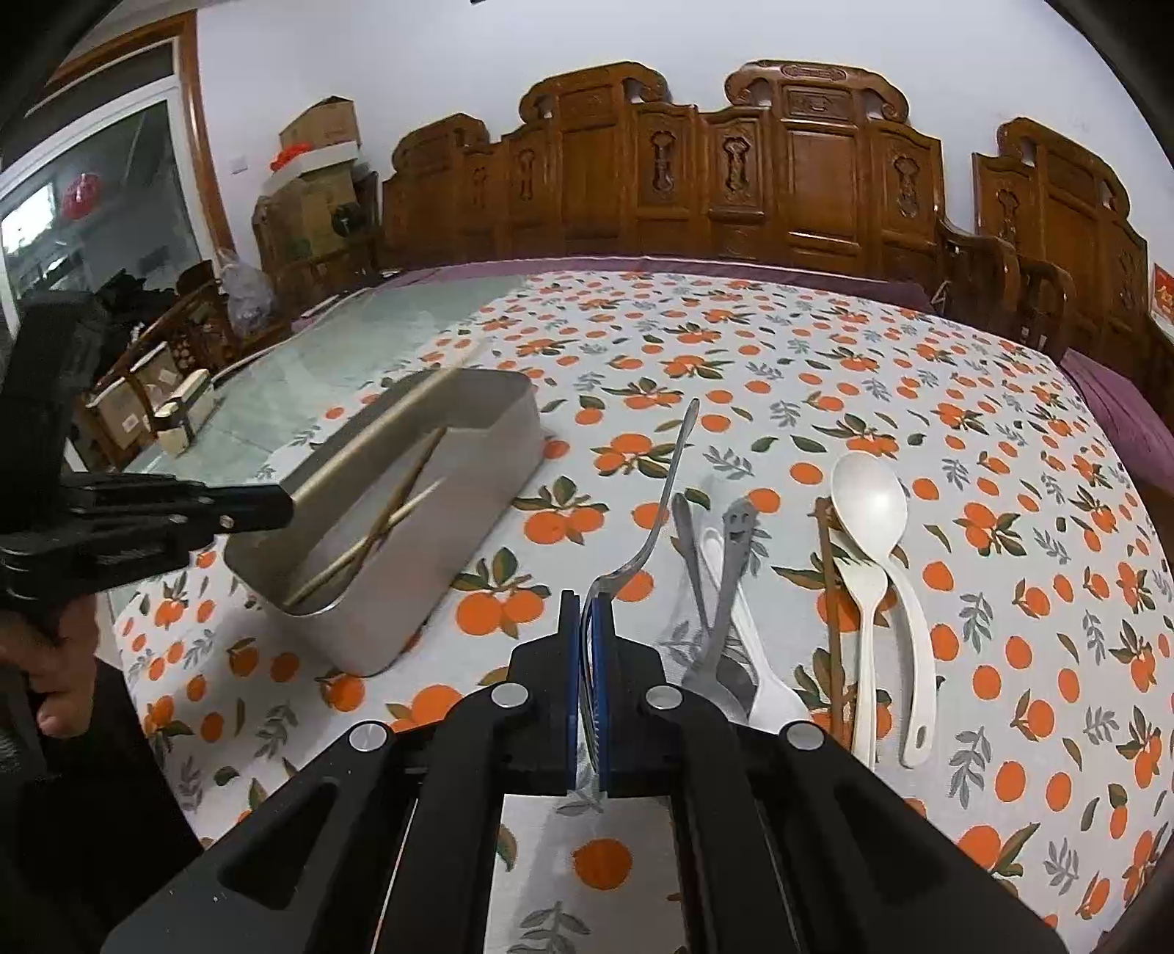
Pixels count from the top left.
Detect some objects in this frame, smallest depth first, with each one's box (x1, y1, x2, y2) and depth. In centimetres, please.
white plastic spoon: [700, 528, 810, 734], 14.5 cm
wooden chopstick: [815, 498, 851, 750], 14.5 cm
silver metal spoon: [672, 493, 756, 713], 17.3 cm
white plastic fork: [834, 557, 889, 770], 17.5 cm
silver metal spoon: [682, 498, 757, 711], 17.8 cm
white plastic ladle: [831, 451, 936, 768], 21.3 cm
carved wooden sofa: [383, 60, 1021, 330], 86.4 cm
clear plastic bag: [219, 250, 274, 338], 138.4 cm
cardboard box: [253, 161, 356, 274], 140.3 cm
wooden chair: [273, 228, 382, 321], 145.8 cm

